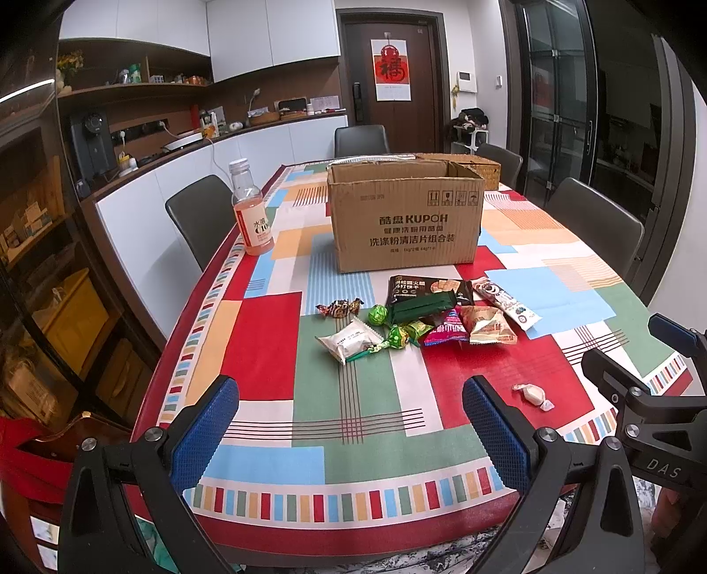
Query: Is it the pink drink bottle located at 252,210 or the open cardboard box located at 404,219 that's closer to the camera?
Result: open cardboard box
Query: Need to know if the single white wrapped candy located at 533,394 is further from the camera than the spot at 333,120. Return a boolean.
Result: false
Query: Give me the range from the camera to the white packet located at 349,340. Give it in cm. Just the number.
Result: 29.7
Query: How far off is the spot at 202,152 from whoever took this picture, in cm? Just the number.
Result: 125.7
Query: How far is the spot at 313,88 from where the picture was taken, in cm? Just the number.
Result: 178.3
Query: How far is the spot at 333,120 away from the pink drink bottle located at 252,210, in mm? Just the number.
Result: 1786
